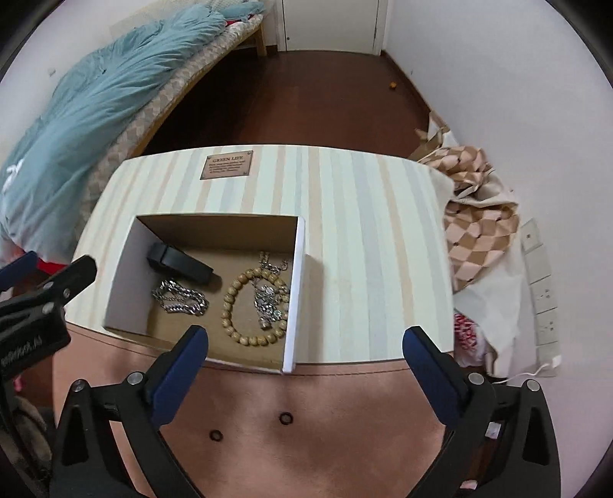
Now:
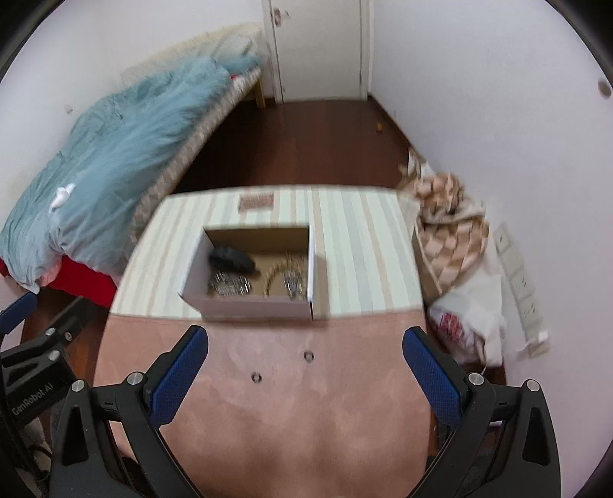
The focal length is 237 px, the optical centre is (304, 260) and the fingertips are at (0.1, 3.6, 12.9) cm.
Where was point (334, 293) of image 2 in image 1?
[332, 325]
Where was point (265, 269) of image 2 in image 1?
[228, 277]
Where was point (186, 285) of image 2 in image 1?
[109, 304]
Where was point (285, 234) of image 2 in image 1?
[262, 224]
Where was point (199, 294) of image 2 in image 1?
[135, 314]
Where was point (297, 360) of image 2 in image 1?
[270, 420]
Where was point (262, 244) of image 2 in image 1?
[227, 238]
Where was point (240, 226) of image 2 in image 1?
[197, 210]
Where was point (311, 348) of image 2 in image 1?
[291, 407]
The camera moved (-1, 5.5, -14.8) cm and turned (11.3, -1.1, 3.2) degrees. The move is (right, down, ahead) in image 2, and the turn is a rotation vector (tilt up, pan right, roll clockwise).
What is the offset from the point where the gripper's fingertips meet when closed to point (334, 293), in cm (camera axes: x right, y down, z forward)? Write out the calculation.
In image 1: (332, 325)
Lens distortion: small
With the camera's turn undone = (332, 325) rotated by (-11.3, 1.1, -3.2) degrees = (344, 377)
Shift in y = 377 - 293 = 84 px
Pixels from centre = 377 - 260 = 117 px
Depth = (focal length × move down - pixels from centre × move ahead) / shift = (237 × 5.5 - 117 × (-14.8)) / 84 = (1303.5 - (-1731.6)) / 84 = 3035.1 / 84 = 36.1 cm
Right of the camera = (x - centre x) × depth / focal length = (334 - 304) × 36.1 / 237 = 4.6 cm
Down from the camera = (y - centre y) × depth / focal length = (293 - 260) × 36.1 / 237 = 5.0 cm
From the fingertips = (right, down, depth) - fingertips = (4.6, 5.0, 36.1) - (0.1, 3.6, 12.9) = (4.5, 1.4, 23.2) cm
Between the fingers? no
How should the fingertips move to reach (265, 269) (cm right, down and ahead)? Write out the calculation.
In image 1: (228, 277)
Lens distortion: small
With the camera's turn undone = (228, 277) rotated by (-11.3, 1.1, -3.2) degrees = (233, 329)
Shift in y = 329 - 269 = 60 px
Pixels from centre = 329 - 260 = 69 px
Depth = (focal length × move down - pixels from centre × move ahead) / shift = (237 × 5.5 - 69 × (-14.8)) / 60 = (1303.5 - (-1021.2)) / 60 = 2324.7 / 60 = 38.7 cm
Right of the camera = (x - centre x) × depth / focal length = (265 - 304) × 38.7 / 237 = -6.4 cm
Down from the camera = (y - centre y) × depth / focal length = (269 - 260) × 38.7 / 237 = 1.5 cm
From the fingertips = (right, down, depth) - fingertips = (-6.4, 1.5, 38.7) - (0.1, 3.6, 12.9) = (-6.5, -2.1, 25.8) cm
Between the fingers? no
